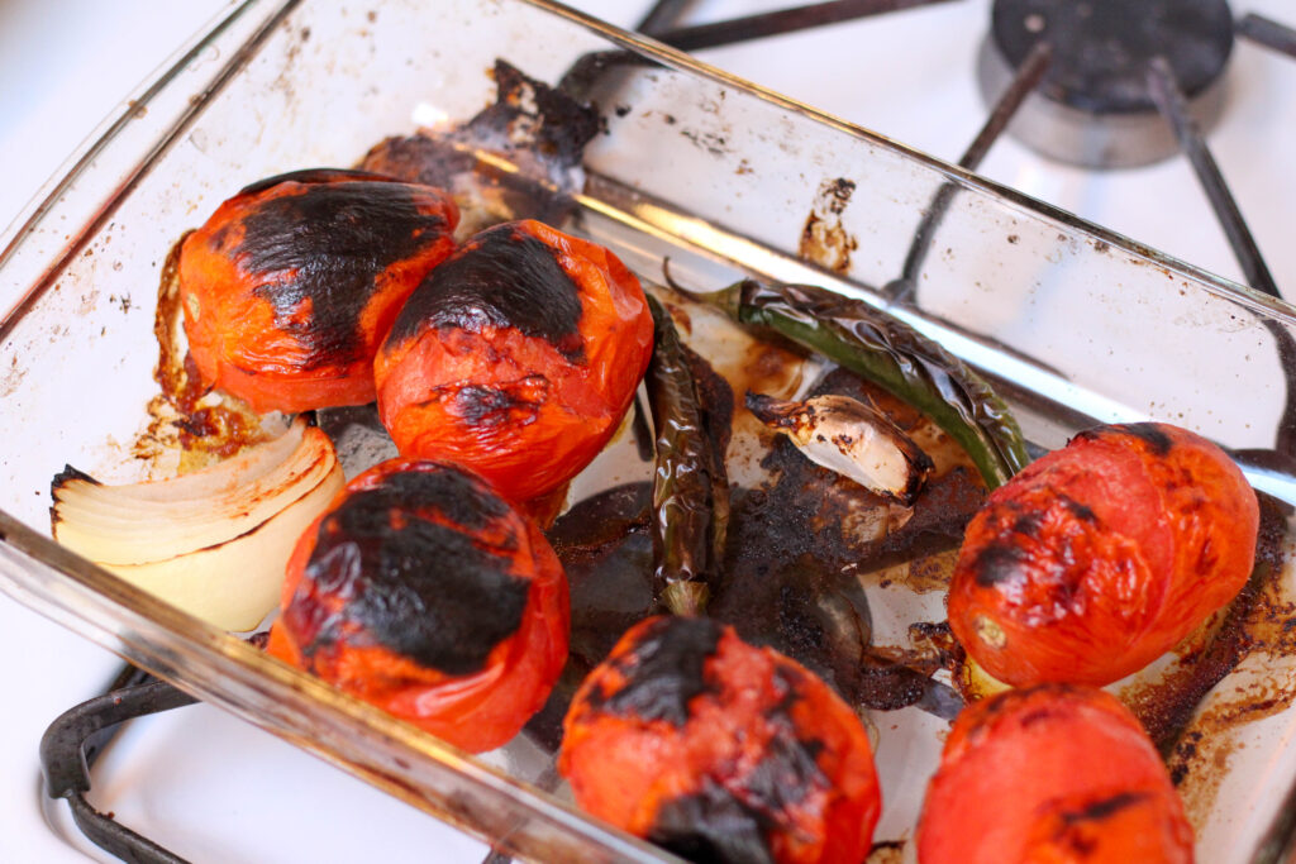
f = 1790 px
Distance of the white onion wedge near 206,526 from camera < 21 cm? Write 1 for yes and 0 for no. 0
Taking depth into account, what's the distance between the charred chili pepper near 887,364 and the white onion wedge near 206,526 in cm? That's roughly 14.5 cm.
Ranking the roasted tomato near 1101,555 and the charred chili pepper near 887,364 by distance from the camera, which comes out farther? Probably the charred chili pepper.
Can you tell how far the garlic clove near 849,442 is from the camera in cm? The garlic clove near 849,442 sits about 36.6 cm away.
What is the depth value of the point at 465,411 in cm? The point at 465,411 sits about 33.7 cm away.
